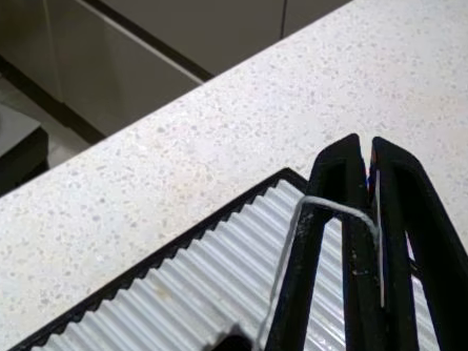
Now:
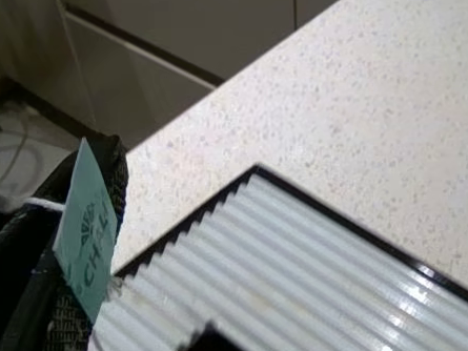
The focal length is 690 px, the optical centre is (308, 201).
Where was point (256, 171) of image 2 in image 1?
[283, 175]
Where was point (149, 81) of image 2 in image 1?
[121, 57]
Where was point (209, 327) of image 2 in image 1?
[236, 329]
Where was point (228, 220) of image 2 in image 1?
[255, 221]
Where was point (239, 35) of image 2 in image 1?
[223, 25]
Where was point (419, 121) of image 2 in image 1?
[411, 138]
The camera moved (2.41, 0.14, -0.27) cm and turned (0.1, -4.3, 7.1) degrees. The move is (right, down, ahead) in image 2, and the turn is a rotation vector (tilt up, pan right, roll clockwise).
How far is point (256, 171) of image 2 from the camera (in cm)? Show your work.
Same point in image 1: (283, 175)
Lens distortion: small
With the camera's turn undone = (283, 175) rotated by (-0.1, 4.3, -7.1) degrees = (332, 176)
Parallax in x = 332 - 256 = 76 px
Pixels from centre = 332 - 308 = 24 px
Depth = (focal length * move right - pixels from centre * move ahead) / parallax = (690 * 2.41 - 24 * (-0.27)) / 76 = (1662.9 - (-6.48)) / 76 = 1669.38 / 76 = 22.0 cm
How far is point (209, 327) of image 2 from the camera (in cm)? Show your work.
Same point in image 1: (236, 329)
Lens distortion: small
With the camera's turn undone = (236, 329) rotated by (-0.1, 4.3, -7.1) degrees = (304, 334)
Parallax in x = 304 - 209 = 95 px
Pixels from centre = 304 - 308 = -4 px
Depth = (focal length * move right - pixels from centre * move ahead) / parallax = (690 * 2.41 - (-4) * (-0.27)) / 95 = (1662.9 - 1.08) / 95 = 1661.82 / 95 = 17.5 cm
